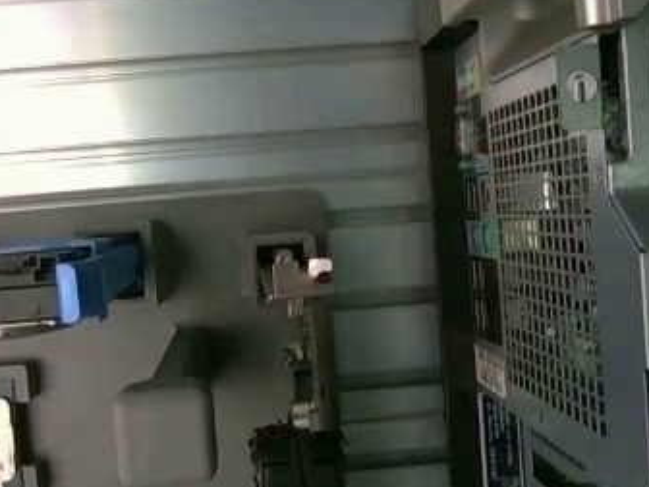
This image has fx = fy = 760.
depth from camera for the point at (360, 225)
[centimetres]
37.2
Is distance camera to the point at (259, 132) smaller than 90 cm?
Yes.
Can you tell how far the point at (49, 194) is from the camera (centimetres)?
35.6
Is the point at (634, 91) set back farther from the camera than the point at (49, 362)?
No.
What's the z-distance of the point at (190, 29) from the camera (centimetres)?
35.9
